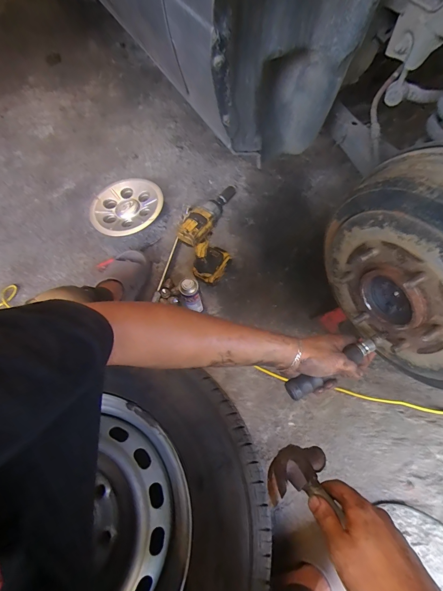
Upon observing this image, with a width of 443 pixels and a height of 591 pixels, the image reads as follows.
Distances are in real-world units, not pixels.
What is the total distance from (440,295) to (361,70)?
0.658m

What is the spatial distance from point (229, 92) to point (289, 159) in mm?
696

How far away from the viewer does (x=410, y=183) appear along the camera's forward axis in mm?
321

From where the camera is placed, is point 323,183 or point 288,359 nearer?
point 288,359

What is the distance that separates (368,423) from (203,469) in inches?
17.12

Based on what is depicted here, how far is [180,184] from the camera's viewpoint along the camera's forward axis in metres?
1.144

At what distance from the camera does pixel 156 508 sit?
49.7 cm

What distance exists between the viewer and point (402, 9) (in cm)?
47.3

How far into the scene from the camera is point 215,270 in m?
0.844

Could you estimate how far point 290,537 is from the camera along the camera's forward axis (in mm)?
630

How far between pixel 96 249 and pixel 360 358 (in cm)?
88.6

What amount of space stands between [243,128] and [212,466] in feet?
2.121

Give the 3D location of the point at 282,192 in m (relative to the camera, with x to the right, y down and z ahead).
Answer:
(0.220, -0.368, 1.051)

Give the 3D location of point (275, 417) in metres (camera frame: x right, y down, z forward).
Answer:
(0.134, 0.301, 0.726)

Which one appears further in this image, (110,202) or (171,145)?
(171,145)

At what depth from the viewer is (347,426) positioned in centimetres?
70.8

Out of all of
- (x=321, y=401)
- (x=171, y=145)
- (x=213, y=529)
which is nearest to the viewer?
(x=213, y=529)

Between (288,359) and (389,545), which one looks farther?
(288,359)

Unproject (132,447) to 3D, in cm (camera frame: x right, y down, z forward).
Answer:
(-16.4, 28.1, 54.1)

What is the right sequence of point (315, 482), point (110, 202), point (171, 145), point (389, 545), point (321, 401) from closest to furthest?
point (389, 545)
point (315, 482)
point (321, 401)
point (110, 202)
point (171, 145)

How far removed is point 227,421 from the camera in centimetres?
54.2

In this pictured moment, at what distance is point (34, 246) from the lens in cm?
103.8

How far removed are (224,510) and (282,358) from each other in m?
0.281
